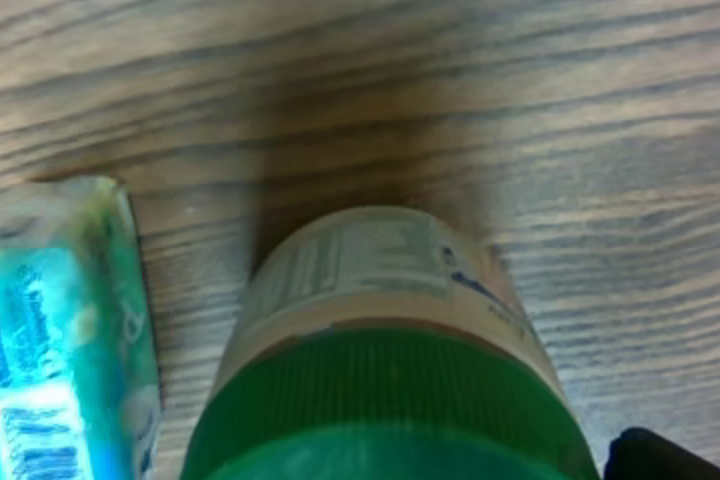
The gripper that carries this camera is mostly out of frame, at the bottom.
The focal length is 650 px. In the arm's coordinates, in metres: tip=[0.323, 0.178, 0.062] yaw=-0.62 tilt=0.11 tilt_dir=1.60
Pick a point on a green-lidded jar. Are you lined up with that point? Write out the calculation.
Green-lidded jar: at (389, 467)
Spot straight below the gripper: (315, 265)
Gap right in the picture: about 0.012 m
Gap up in the picture: about 0.015 m (measured parallel to the ground, though from here the point appears below the landing spot)
Picture right, in the arm's axes = (cos(yaw), sin(yaw)) = (cos(-0.62), sin(-0.62)) = (0.814, -0.581)
Picture up, in the arm's axes = (-sin(yaw), cos(yaw)) = (0.581, 0.814)
Move = gap right * picture right + gap up * picture up = 0.012 * (0.814, -0.581) + 0.015 * (0.581, 0.814) = (0.018, 0.005) m
New position = tip + move = (0.323, 0.178) + (0.018, 0.005) = (0.341, 0.183) m
Length of the move = sqrt(0.018^2 + 0.005^2) = 0.019 m
Lined up (within 0.02 m)? 0.019 < 0.02, so yes
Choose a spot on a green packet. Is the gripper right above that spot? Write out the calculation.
Green packet: at (37, 267)
Spot straight below the gripper: (315, 265)
Gap right in the picture: about -0.047 m
Gap up in the picture: about 0.019 m
Picture right, in the arm's axes = (cos(yaw), sin(yaw)) = (cos(-0.62), sin(-0.62)) = (0.814, -0.581)
Picture up, in the arm's axes = (-sin(yaw), cos(yaw)) = (0.581, 0.814)
Move = gap right * picture right + gap up * picture up = -0.047 * (0.814, -0.581) + 0.019 * (0.581, 0.814) = (-0.027, 0.043) m
New position = tip + move = (0.323, 0.178) + (-0.027, 0.043) = (0.296, 0.221) m
Length of the move = sqrt((-0.027)^2 + 0.043^2) = 0.051 m
Lined up (within 0.02 m)? 0.051 >= 0.02, so no
